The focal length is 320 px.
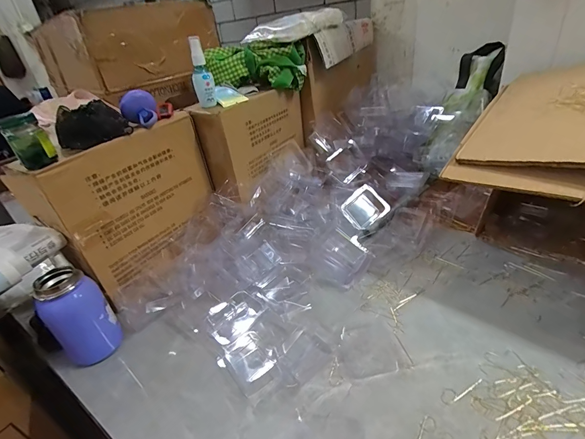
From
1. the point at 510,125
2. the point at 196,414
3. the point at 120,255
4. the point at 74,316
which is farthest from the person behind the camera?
the point at 120,255

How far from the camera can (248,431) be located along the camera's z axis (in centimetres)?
37.2

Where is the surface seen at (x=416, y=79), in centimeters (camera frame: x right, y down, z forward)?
(37.2, -42.2, 95.8)

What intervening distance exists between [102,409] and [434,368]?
44.2cm

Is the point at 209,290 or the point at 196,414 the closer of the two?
the point at 196,414

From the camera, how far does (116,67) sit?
2.397ft

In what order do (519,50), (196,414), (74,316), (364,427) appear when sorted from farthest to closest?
1. (519,50)
2. (74,316)
3. (196,414)
4. (364,427)

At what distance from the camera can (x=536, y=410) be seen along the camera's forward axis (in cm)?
35.1

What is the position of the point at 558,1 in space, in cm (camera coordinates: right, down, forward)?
(51.4, -42.3, 61.5)

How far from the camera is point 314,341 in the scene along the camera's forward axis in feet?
1.526

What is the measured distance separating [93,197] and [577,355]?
707mm

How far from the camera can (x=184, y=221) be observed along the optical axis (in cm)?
64.9

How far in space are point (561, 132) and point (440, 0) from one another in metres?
0.595

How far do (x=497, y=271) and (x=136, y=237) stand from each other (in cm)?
63.2

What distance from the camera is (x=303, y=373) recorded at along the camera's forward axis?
16.69 inches

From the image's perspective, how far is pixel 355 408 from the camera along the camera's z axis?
37.7cm

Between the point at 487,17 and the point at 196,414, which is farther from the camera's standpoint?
the point at 487,17

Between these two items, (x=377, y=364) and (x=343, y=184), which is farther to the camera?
(x=343, y=184)

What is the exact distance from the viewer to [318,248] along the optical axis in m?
0.593

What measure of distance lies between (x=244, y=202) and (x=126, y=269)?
259 millimetres

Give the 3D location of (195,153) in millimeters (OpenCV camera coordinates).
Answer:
(-195, -132, 638)

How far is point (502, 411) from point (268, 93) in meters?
0.665

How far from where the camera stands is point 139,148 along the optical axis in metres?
0.543
